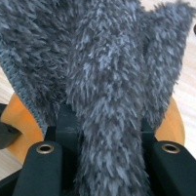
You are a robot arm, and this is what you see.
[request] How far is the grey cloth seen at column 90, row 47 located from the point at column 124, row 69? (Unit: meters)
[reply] roughly 0.017 meters
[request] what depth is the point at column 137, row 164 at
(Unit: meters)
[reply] Depth: 0.068 meters.
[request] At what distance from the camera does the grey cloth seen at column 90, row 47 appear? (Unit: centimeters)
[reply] It's 8.5 centimeters away.
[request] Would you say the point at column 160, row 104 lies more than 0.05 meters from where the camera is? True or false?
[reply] True
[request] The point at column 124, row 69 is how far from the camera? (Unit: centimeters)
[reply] Maybe 7.9 centimeters.
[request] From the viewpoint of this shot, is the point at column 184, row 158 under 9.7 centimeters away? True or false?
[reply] True
